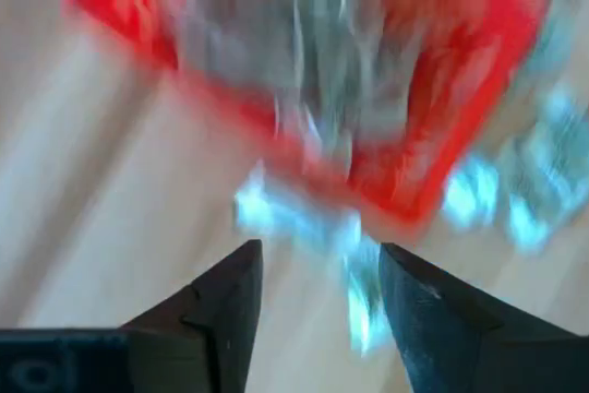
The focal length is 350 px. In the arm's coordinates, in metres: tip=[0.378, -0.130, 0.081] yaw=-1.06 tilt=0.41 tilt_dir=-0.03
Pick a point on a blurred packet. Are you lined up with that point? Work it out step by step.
Blurred packet: pixel (297, 213)
Where the gripper would land: (282, 236)
Error right in the picture ≈ 0.008 m
Error up in the picture ≈ 0.012 m
Picture right, in the arm's axes = (cos(yaw), sin(yaw)) = (cos(-1.06), sin(-1.06)) = (0.489, -0.872)
Picture up, in the arm's axes = (-sin(yaw), cos(yaw)) = (0.872, 0.489)
Move = error right × picture right + error up × picture up = 0.008 × (0.489, -0.872) + 0.012 × (0.872, 0.489) = (0.014, -0.001) m
New position = tip + move = (0.378, -0.130) + (0.014, -0.001) = (0.392, -0.131) m
Length of the move = √(0.014² + (-0.001)²) = 0.014 m
Lined up (within 0.02 m)? 0.014 < 0.02, so yes
